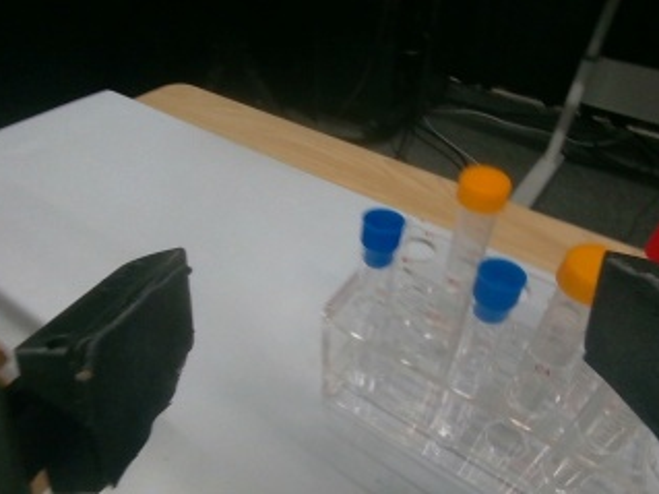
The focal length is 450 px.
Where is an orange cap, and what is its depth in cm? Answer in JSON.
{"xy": [484, 182], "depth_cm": 18.4}
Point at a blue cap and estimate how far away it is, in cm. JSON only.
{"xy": [383, 220], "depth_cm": 17.0}
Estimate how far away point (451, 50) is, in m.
1.845
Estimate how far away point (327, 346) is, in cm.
20.6
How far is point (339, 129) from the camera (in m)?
1.635
